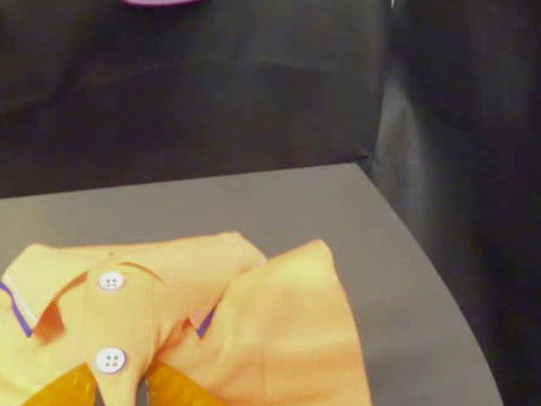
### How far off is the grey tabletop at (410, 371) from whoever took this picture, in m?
0.211 m

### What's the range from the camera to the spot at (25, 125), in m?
0.558 m

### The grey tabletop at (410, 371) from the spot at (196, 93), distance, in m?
0.583 m

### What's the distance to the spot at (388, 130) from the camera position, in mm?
723 mm

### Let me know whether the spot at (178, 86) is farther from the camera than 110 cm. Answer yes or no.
no

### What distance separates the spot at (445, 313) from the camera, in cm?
25.0 cm

